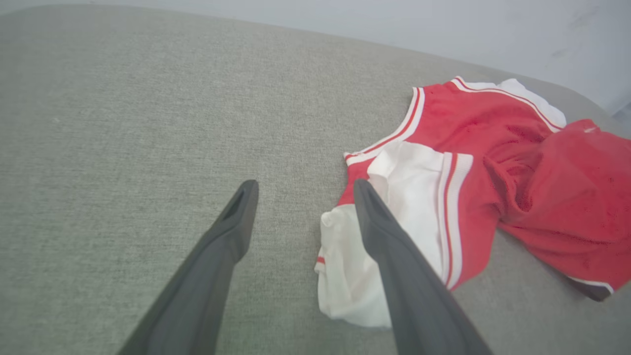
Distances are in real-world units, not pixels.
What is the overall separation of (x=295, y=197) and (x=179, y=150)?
0.092m

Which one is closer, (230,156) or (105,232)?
(105,232)

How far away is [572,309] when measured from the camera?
170mm

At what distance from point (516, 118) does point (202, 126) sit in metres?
0.317

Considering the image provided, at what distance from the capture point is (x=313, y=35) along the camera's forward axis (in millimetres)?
341

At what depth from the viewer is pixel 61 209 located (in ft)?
0.449

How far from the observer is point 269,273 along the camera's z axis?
0.142m

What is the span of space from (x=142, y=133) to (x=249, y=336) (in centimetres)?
15.8

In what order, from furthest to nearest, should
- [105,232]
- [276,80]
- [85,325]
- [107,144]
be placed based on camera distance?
[276,80]
[107,144]
[105,232]
[85,325]

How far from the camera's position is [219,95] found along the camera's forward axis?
0.717ft

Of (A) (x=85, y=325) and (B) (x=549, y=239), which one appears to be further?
(B) (x=549, y=239)

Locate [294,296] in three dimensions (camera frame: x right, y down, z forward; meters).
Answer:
(-0.011, 0.073, 0.138)

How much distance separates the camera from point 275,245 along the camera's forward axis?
0.151 m

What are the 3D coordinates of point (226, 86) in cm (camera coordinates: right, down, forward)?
(-8.3, -7.9, 22.8)

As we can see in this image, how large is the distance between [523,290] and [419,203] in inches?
4.50

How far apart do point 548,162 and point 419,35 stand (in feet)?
1.611

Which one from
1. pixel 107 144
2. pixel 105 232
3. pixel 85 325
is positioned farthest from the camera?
pixel 107 144

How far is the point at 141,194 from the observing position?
0.497 ft

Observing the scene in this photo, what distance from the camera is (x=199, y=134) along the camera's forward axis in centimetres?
18.8

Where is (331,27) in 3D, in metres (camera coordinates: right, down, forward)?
(0.037, -0.309, 0.520)

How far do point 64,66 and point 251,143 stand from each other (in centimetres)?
19.5

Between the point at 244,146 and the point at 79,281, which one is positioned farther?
the point at 244,146

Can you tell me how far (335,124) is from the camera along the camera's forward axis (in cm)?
22.4
